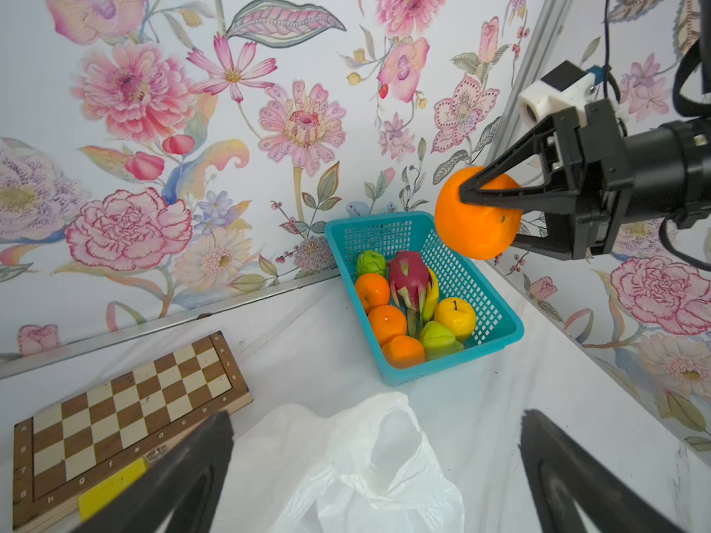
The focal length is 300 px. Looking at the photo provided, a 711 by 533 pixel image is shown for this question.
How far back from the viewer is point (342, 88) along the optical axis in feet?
1.616

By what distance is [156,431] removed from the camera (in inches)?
16.02

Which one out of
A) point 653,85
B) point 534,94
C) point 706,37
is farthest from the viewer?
point 653,85

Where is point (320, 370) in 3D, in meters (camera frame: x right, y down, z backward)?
(-0.057, 0.163, -0.515)

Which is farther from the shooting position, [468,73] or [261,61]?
[468,73]

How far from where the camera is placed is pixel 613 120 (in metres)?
0.172

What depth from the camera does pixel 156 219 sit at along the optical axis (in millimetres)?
488

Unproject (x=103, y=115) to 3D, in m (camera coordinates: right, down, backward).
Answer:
(-0.307, -0.173, -0.386)

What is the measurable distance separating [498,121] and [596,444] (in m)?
0.631

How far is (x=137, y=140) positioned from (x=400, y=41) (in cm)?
41.7

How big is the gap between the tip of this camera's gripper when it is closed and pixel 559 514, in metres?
0.053

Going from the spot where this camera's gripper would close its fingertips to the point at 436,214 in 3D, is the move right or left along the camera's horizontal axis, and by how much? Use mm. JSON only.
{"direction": "right", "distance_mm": 65}

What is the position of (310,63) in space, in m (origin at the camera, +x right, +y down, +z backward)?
(-0.066, -0.286, -0.450)

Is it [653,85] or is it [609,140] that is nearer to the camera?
[609,140]

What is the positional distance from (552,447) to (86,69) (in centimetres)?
51.7

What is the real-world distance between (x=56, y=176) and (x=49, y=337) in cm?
26.6

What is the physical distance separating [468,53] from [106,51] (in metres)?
0.552

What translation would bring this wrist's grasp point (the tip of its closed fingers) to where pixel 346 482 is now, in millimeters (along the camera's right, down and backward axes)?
(-14, 163, -226)

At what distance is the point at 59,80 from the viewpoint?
352 mm

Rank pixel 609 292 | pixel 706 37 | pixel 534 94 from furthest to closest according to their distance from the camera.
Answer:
pixel 609 292 > pixel 534 94 > pixel 706 37

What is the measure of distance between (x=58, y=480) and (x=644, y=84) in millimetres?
967

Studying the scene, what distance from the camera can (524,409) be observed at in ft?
1.608

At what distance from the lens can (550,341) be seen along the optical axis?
59.4cm

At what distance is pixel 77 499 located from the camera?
0.357 meters

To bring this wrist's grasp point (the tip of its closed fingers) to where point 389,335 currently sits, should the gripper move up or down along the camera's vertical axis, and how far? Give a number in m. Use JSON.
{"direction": "down", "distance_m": 0.061}

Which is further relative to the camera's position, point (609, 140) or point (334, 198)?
point (334, 198)

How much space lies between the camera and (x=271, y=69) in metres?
0.434
